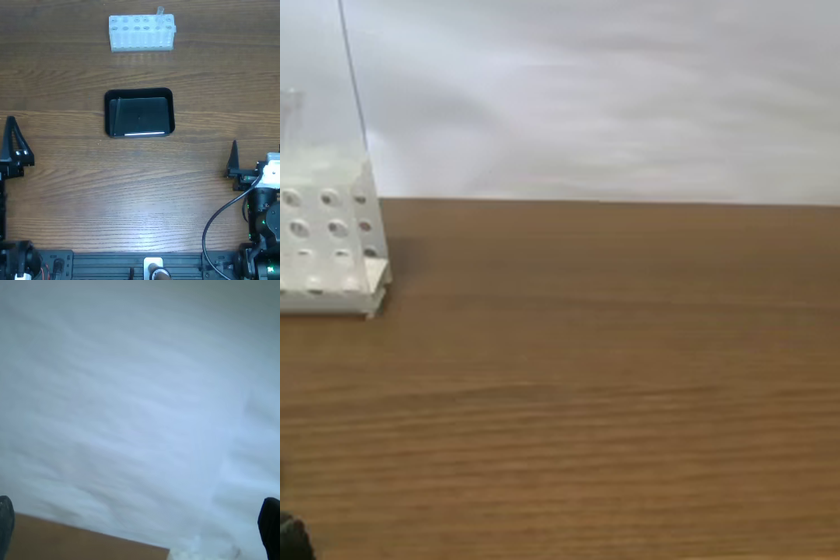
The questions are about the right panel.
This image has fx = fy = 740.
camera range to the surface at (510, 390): 41.3 centimeters.
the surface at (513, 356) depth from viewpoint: 44.1 centimeters.
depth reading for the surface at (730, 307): 48.1 centimeters.
